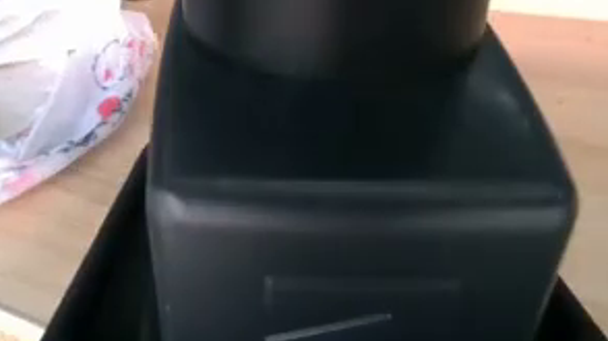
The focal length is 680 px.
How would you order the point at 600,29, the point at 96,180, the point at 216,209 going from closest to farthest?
the point at 216,209
the point at 96,180
the point at 600,29

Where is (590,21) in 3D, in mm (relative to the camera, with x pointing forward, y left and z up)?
(635, -258, 135)

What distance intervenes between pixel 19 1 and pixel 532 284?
670 millimetres

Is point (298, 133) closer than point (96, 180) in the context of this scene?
Yes

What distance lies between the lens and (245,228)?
0.188 feet

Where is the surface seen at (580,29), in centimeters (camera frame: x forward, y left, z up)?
(62.5, -24.5, 12.5)

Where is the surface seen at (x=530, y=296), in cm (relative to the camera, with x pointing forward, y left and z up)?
(6.4, -2.1, -1.2)

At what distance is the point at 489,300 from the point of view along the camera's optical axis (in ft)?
0.209

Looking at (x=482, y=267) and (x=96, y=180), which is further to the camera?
(x=96, y=180)

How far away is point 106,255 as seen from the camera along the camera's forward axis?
0.088 m

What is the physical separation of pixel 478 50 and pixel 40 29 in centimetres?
64.4

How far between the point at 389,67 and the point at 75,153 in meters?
0.439

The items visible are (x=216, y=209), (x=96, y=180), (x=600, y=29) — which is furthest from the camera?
(x=600, y=29)

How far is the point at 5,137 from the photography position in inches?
20.89

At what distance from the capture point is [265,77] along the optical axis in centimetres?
6.9

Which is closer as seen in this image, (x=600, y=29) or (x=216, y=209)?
(x=216, y=209)

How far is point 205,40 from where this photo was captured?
7.2 cm

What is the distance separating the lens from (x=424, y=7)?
66 millimetres

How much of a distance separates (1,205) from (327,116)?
44.5 centimetres

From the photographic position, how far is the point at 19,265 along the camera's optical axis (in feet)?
1.332

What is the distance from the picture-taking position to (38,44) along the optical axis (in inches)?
25.38
